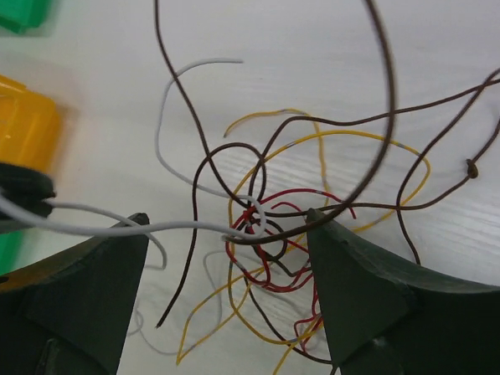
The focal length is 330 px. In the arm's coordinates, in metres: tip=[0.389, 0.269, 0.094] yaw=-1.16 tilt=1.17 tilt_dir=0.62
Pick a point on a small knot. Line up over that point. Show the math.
Small knot: at (472, 172)
Where the gripper would land: (278, 229)
Offset right in the image ≈ 0.105 m
Offset up in the image ≈ 0.022 m
Image right, in the arm's axes = (cos(yaw), sin(yaw)) = (cos(-1.16), sin(-1.16)) = (0.399, -0.917)
Image up, in the arm's axes = (-sin(yaw), cos(yaw)) = (0.917, 0.399)
Move = offset right * image right + offset up * image up = 0.105 * (0.399, -0.917) + 0.022 * (0.917, 0.399) = (0.062, -0.088) m
New position = tip + move = (0.389, 0.269) + (0.062, -0.088) = (0.451, 0.181) m
Length of the move = sqrt(0.062^2 + (-0.088)^2) = 0.108 m
Lined up before moving (within 0.02 m)? 0.108 >= 0.02, so no
